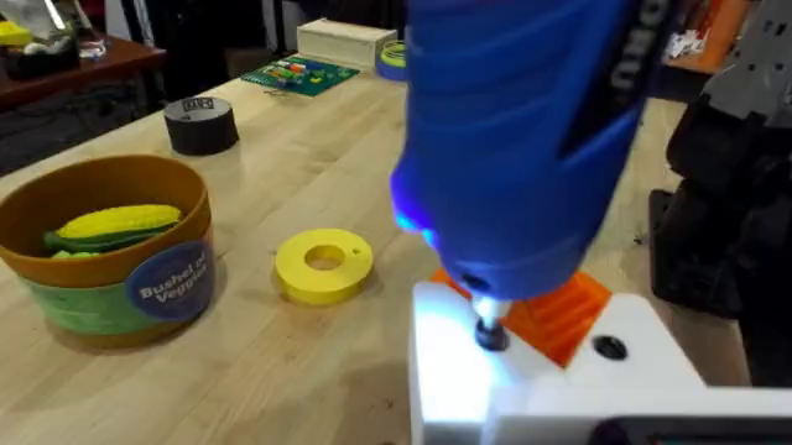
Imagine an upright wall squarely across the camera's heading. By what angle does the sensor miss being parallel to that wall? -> About 36 degrees
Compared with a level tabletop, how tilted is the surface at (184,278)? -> About 84 degrees
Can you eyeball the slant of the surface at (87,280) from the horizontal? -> About 86 degrees
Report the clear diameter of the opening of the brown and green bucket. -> About 14 cm
